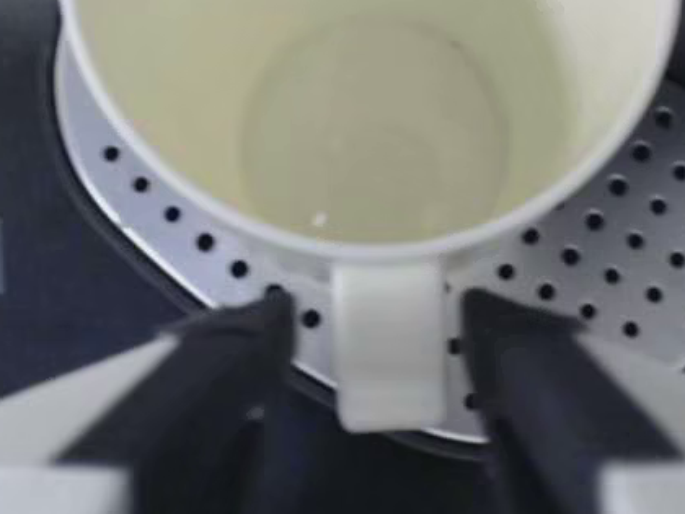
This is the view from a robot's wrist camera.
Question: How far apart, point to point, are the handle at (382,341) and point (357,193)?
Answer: 7.0 cm

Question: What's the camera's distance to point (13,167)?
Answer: 25.4 cm

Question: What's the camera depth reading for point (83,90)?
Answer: 22.2 cm

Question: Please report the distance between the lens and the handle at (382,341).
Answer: 13.6 cm

